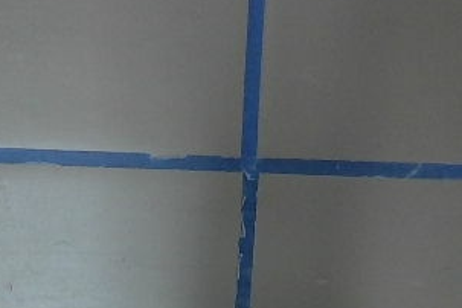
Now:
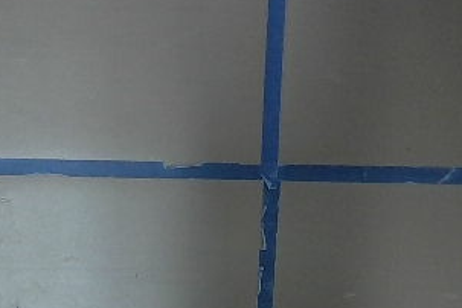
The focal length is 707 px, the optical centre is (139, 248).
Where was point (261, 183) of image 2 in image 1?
[241, 175]
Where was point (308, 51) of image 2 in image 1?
[286, 52]
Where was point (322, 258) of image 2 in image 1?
[298, 246]
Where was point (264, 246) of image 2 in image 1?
[243, 234]
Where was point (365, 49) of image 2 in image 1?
[338, 51]
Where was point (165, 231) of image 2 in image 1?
[151, 218]
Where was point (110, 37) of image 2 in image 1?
[102, 36]
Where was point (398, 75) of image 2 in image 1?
[369, 76]
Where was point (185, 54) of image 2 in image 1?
[171, 53]
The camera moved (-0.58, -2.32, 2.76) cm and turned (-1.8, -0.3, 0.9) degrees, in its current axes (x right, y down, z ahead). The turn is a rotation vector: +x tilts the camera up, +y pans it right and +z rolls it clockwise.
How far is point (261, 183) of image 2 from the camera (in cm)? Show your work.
In image 1: (241, 175)
Lens distortion: small
Corrected for the turn = (241, 175) rotated by (1.8, 0.3, -0.9) degrees = (244, 151)
Parallax in y = 151 − 183 = -32 px
Pixels from centre = 151 − 248 = -97 px
Depth = (focal length × move down − pixels from centre × move ahead) / parallax = (707 × (-2.32) − (-97) × 2.76) / (-32) = (-1640.24 − (-267.72)) / (-32) = -1372.52 / (-32) = 42.9 cm
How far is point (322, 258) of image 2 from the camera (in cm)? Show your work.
In image 1: (298, 246)
Lens distortion: small
Corrected for the turn = (298, 246) rotated by (1.8, 0.3, -0.9) degrees = (302, 221)
Parallax in y = 221 − 258 = -37 px
Pixels from centre = 221 − 248 = -27 px
Depth = (focal length × move down − pixels from centre × move ahead) / parallax = (707 × (-2.32) − (-27) × 2.76) / (-37) = (-1640.24 − (-74.52)) / (-37) = -1565.72 / (-37) = 42.3 cm
